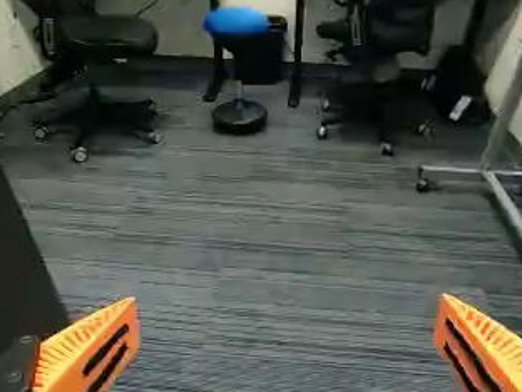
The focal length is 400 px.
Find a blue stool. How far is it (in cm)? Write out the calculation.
Position in the image: (238, 30)
Endpoints: (236, 7), (236, 133)
Size in the image = 133 - 7 = 126 px
Actual size ≈ 60.7 cm
Depth = focal length · actual size / size in the image = 400 · 60.7 / 126 = 192.7 cm
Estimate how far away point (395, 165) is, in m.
1.991
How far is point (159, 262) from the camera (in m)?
1.417
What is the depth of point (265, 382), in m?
1.069
